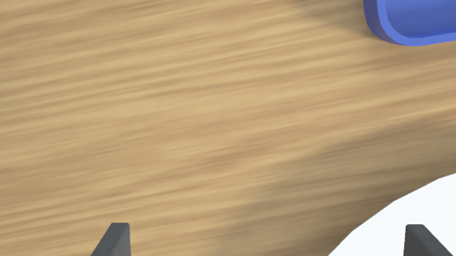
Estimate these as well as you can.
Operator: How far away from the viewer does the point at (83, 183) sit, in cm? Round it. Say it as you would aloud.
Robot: Twenty-three centimetres.
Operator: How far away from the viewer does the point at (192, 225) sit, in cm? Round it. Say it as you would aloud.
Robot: Twenty-four centimetres.
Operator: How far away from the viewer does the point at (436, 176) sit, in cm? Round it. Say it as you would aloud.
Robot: Twenty-four centimetres.
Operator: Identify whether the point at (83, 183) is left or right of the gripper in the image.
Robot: Left.
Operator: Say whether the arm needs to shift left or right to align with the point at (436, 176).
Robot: Right.
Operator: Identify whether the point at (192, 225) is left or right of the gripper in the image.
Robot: Left.
